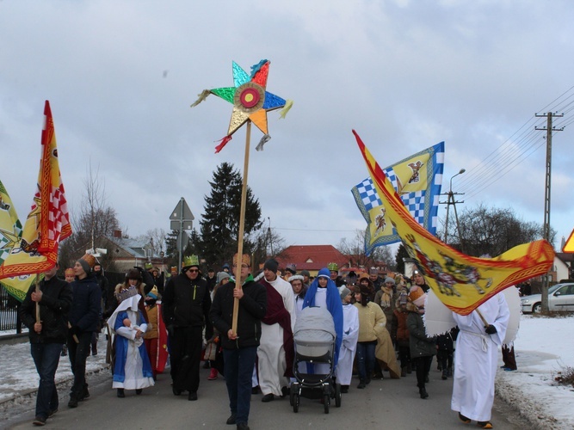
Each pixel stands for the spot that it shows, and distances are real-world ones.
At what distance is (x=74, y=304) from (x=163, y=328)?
7.08ft

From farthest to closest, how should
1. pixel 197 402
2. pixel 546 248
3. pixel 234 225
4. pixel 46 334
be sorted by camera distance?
pixel 234 225
pixel 197 402
pixel 46 334
pixel 546 248

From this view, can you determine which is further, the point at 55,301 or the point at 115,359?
the point at 115,359

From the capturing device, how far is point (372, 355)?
10631mm

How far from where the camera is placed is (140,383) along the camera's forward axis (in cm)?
912

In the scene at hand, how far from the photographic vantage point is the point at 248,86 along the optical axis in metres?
8.07

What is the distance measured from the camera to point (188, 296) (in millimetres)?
9128

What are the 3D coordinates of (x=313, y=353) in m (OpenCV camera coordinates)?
(0.36, 1.84, 8.22)

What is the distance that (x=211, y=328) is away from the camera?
1071 centimetres

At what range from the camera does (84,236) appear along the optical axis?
97.7 feet

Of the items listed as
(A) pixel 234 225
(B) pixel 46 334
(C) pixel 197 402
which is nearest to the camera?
(B) pixel 46 334

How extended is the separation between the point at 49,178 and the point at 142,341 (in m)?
3.06

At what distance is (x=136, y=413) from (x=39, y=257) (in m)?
2.34

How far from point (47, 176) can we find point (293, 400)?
13.8 ft

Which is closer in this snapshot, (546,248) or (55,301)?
(546,248)

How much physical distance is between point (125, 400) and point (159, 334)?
4.91 feet

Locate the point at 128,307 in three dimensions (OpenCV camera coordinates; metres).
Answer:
(-2.38, 1.39, 9.25)

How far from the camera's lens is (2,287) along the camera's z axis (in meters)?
15.1

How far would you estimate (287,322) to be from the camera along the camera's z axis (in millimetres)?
8899

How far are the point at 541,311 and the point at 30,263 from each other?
24283 mm

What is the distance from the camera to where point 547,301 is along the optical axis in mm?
27403

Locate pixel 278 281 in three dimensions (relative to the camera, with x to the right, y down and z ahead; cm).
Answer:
(-12, 96, 891)
